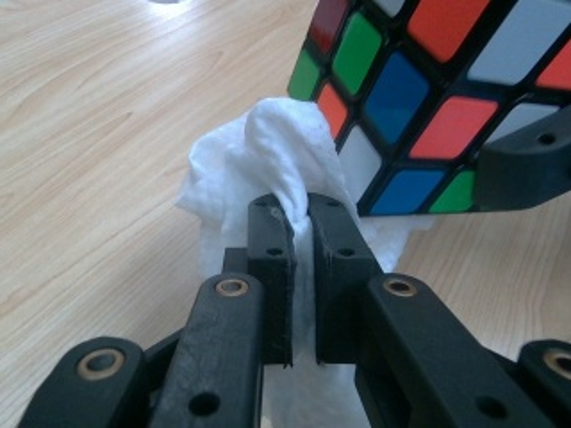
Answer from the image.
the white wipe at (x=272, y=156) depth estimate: 9.9 centimeters.
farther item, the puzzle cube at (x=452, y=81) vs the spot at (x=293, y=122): The spot at (x=293, y=122).
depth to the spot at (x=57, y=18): 30.9 centimeters.
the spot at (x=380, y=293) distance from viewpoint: 7.0 centimeters.
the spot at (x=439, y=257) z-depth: 22.7 centimeters.
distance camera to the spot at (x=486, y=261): 23.0 centimeters.
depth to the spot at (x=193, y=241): 20.9 centimeters.
